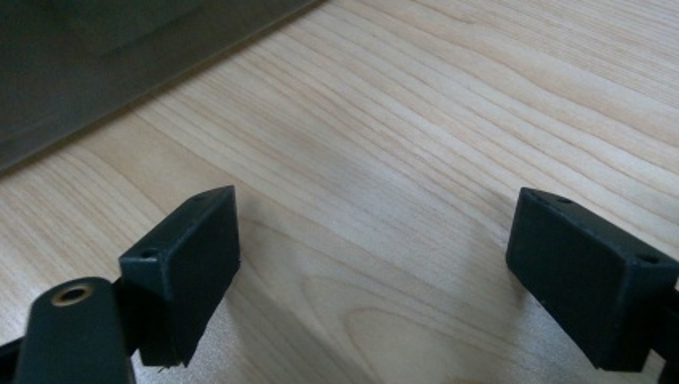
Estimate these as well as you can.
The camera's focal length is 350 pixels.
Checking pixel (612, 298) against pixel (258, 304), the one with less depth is pixel (612, 298).
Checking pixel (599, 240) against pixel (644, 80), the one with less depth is pixel (599, 240).
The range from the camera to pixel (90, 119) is 0.122 m.
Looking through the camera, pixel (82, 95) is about 0.116 m away.
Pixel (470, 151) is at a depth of 0.119 m.
